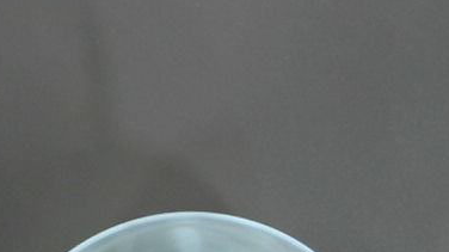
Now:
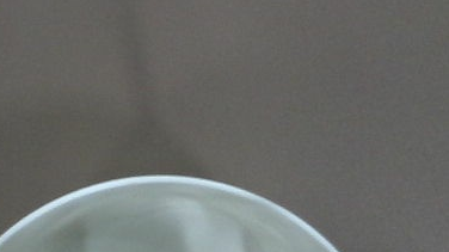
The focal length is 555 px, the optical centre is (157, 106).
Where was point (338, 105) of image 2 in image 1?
[380, 146]
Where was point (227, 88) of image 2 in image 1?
[283, 129]
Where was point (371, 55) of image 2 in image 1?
[409, 103]
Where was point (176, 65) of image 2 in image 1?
[238, 107]
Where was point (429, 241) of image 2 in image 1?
out of view
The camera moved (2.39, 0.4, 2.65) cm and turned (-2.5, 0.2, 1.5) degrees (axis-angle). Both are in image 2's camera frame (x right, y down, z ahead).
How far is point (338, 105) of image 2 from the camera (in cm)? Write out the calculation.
Match in image 1: (380, 146)
Lens distortion: small
Corrected for the turn = (380, 146) rotated by (2.5, -0.2, -1.5) degrees = (378, 116)
Parallax in x = 378 - 338 = 40 px
Pixels from centre = 378 - 157 = 221 px
Depth = (focal length × move right - pixels from centre × move ahead) / parallax = (555 × 2.39 - 221 × 2.65) / 40 = (1326.45 - 585.65) / 40 = 740.8 / 40 = 18.5 cm
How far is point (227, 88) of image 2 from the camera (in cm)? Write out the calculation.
Match in image 1: (283, 129)
Lens distortion: small
Corrected for the turn = (283, 129) rotated by (2.5, -0.2, -1.5) degrees = (281, 101)
Parallax in x = 281 - 227 = 54 px
Pixels from centre = 281 - 157 = 124 px
Depth = (focal length × move right - pixels from centre × move ahead) / parallax = (555 × 2.39 - 124 × 2.65) / 54 = (1326.45 - 328.6) / 54 = 997.85 / 54 = 18.5 cm
